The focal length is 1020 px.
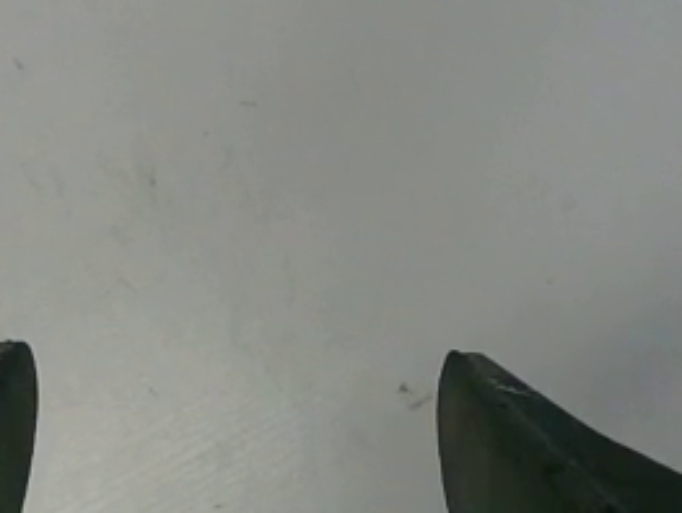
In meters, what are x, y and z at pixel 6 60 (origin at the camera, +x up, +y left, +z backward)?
(0.087, 0.148, -0.440)

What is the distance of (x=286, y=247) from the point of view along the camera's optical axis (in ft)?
1.398

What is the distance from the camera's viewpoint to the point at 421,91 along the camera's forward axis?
436 millimetres

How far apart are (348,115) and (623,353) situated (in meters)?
0.148

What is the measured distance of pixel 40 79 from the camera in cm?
43.8

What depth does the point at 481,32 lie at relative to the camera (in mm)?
440

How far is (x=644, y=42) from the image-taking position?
1.437ft

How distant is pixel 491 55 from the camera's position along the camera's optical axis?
0.438 meters

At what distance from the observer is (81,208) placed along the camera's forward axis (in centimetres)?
42.9

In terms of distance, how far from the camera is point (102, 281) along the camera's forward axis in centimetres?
42.4

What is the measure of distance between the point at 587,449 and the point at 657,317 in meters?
0.331

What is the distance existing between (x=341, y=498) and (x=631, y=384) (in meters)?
0.124

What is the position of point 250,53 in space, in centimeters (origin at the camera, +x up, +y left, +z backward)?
(8.8, 4.0, -43.9)

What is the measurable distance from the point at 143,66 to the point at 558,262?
19.4 centimetres

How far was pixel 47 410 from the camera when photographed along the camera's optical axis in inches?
16.39

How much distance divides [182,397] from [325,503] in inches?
2.82

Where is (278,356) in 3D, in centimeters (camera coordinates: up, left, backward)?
(-4.1, 2.6, -41.9)
